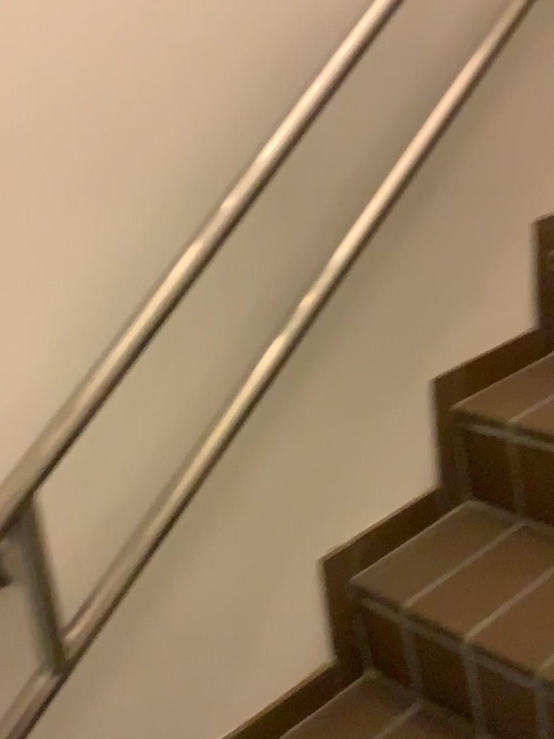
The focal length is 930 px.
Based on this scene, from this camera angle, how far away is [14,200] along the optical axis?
934 millimetres

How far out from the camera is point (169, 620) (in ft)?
3.90

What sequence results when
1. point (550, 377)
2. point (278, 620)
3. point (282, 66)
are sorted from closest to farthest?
point (282, 66) < point (278, 620) < point (550, 377)

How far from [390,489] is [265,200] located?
54 centimetres

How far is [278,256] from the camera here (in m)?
1.20

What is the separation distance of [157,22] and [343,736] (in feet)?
3.28

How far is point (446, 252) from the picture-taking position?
147 cm

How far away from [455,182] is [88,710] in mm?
936

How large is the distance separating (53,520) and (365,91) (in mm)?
709

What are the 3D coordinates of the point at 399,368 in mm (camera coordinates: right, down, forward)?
(188, -1, 1447)

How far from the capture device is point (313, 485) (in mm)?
1358

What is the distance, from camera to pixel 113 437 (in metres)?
1.08

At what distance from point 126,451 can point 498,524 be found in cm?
68

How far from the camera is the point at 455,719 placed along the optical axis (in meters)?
1.32

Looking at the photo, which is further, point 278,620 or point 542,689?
point 278,620

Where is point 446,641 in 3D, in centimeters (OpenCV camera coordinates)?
(23, 36, 126)

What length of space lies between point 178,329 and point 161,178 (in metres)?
0.19

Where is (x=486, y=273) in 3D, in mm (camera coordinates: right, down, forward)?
(343, -158, 1556)

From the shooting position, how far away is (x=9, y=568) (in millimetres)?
998

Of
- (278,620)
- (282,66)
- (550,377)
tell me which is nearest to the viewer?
(282,66)

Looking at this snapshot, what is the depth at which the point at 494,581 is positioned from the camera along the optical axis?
137cm
